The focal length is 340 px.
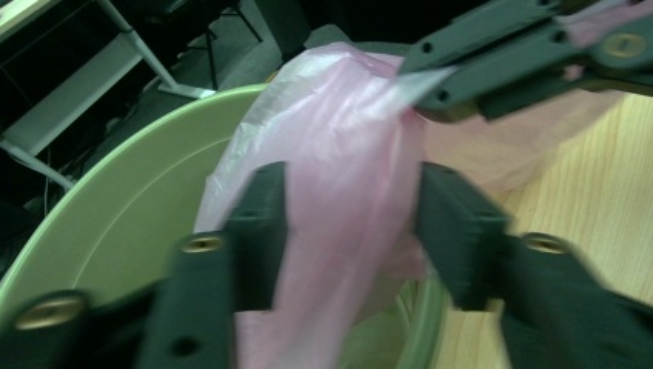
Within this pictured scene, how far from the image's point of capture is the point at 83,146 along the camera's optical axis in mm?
1811

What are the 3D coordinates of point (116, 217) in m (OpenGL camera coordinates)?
(-0.137, -0.022, -0.217)

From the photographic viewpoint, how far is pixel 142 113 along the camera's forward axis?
191.4 cm

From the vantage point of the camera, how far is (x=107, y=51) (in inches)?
65.70

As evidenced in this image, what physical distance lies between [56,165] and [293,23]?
4.638 ft

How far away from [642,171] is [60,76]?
82.17 inches

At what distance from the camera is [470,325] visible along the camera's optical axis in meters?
0.272

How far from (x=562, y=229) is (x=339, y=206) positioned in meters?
0.281

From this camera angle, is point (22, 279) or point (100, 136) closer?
point (22, 279)

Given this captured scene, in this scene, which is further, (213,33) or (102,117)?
(213,33)

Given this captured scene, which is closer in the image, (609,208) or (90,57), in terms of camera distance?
(609,208)

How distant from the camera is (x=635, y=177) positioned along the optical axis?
0.984 ft

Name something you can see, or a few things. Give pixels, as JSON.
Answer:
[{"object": "bag", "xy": [347, 154]}]

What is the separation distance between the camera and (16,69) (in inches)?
56.92

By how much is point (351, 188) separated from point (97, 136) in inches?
86.42

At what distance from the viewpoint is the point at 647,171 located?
0.300m

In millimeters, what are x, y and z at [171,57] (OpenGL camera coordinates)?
(-945, 777, -2030)

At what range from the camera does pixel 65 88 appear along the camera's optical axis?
1563 mm
